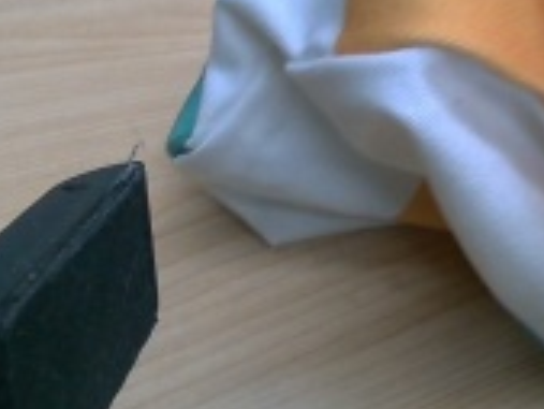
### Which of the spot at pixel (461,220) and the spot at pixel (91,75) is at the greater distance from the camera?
the spot at pixel (91,75)

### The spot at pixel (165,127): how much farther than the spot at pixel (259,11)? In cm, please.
8.9 centimetres

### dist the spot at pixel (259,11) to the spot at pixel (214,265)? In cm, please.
8.6 centimetres

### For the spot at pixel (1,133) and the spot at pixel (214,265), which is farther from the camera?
the spot at pixel (1,133)

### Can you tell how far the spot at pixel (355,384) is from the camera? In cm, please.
20.3 centimetres

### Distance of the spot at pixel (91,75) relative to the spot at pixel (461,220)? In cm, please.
17.9 centimetres

